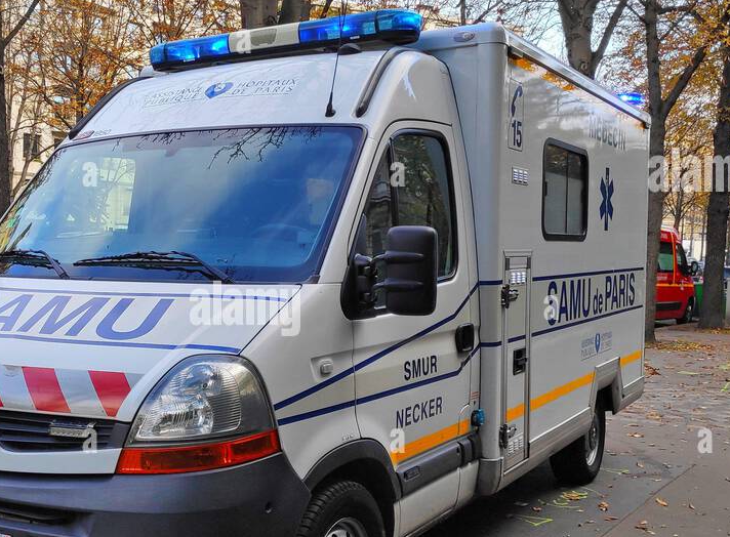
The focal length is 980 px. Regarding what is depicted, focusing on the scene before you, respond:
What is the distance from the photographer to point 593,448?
7.68m

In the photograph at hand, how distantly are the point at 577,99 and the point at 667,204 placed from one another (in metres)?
57.0

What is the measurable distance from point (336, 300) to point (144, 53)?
1008 inches

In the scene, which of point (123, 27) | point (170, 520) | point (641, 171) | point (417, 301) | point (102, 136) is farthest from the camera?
point (123, 27)

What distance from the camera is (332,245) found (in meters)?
3.91

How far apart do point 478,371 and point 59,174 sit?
236cm

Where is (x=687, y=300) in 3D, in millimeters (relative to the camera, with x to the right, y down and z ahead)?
(8671, 933, 27827)

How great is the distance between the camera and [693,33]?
875 inches

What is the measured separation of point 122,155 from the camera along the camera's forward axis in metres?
4.63

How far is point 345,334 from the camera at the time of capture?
3.86m

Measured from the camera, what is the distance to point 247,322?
11.5 feet

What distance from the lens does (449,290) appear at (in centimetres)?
478

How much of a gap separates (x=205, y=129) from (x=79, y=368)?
5.14 feet

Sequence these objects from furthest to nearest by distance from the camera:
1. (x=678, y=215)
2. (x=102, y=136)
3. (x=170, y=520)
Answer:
(x=678, y=215) > (x=102, y=136) > (x=170, y=520)

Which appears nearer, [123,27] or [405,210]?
[405,210]

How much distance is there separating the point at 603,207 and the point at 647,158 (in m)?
1.55

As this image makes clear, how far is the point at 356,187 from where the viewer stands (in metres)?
4.12

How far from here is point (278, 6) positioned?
12.1 m

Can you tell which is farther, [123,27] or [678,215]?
[678,215]

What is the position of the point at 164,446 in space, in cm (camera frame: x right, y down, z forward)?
(-67, 60, 320)

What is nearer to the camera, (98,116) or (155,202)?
(155,202)

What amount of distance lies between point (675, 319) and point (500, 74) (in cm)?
2377

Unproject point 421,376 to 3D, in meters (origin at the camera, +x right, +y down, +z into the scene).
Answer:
(0.26, 0.50, 4.52)
